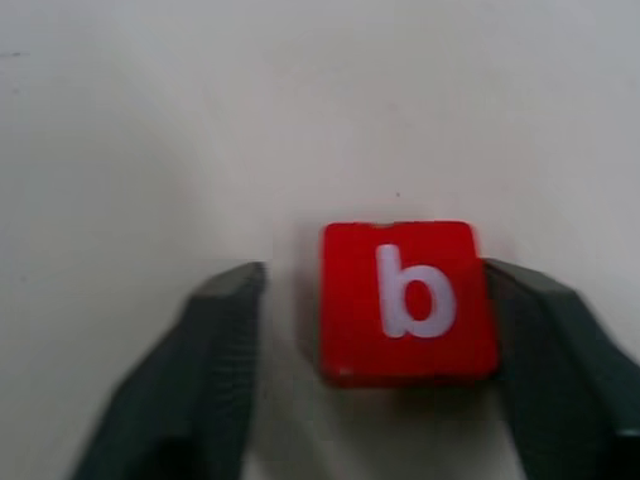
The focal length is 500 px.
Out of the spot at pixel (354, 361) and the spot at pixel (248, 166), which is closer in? Of the spot at pixel (354, 361) and the spot at pixel (248, 166), nearest the camera position is the spot at pixel (354, 361).
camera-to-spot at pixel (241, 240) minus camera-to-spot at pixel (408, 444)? The spot at pixel (241, 240) sits deeper in the scene than the spot at pixel (408, 444), by 2.2 centimeters.
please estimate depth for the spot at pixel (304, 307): The spot at pixel (304, 307) is at a depth of 10.8 centimeters.
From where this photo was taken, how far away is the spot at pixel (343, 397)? Along the camera's viewing axis, the spot at pixel (343, 397) is 9.9 centimeters out.
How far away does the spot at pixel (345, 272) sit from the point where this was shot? The spot at pixel (345, 272) sits 10.0 centimeters from the camera.
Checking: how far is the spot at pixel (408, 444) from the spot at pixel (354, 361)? Going straight from the spot at pixel (408, 444) to the spot at pixel (354, 361) covers 2.0 centimeters.
